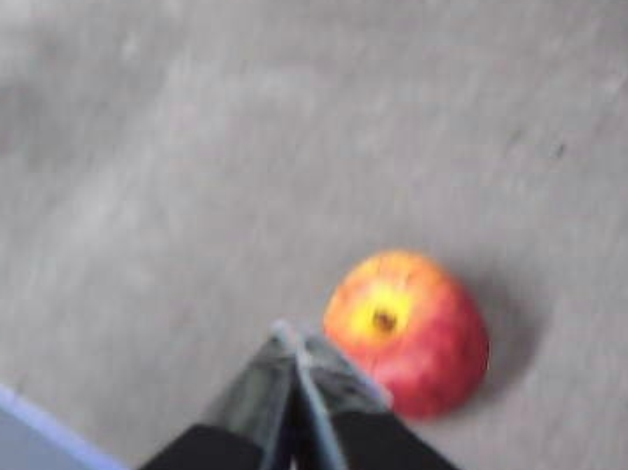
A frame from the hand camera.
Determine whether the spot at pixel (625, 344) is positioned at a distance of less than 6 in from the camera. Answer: No
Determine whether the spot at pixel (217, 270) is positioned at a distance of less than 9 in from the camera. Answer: No
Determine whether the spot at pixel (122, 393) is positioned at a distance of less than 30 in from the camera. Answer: Yes
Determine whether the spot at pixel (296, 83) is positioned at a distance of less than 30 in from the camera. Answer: Yes
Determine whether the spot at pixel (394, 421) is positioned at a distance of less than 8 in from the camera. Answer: Yes
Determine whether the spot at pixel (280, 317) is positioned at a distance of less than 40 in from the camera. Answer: Yes
